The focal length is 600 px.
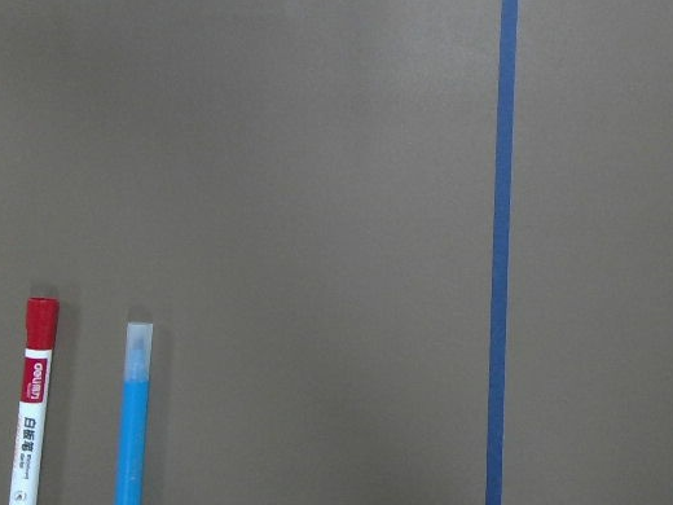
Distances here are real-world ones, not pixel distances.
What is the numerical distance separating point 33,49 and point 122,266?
14.7 cm

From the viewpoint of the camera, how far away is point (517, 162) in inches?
14.71

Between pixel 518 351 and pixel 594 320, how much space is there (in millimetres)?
52

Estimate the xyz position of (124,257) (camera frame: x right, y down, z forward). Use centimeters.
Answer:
(-13.4, 0.3, 38.4)

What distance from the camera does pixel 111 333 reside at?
0.384 meters

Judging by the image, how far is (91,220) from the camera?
38.4 centimetres

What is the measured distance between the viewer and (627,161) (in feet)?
1.218

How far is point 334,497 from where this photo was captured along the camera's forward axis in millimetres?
379

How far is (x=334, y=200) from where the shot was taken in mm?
378

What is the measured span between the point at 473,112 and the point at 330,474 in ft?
0.811

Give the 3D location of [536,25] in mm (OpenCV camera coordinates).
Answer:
(126, -143, 373)

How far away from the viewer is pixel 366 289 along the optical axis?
1.239ft

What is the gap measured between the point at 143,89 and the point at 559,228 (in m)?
0.277

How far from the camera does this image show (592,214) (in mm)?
372

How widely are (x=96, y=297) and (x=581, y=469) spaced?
32.8cm

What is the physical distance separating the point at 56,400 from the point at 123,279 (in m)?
0.089

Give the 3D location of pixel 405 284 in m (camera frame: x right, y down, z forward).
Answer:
(0.044, 0.020, 0.377)

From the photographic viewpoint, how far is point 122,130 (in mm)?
383
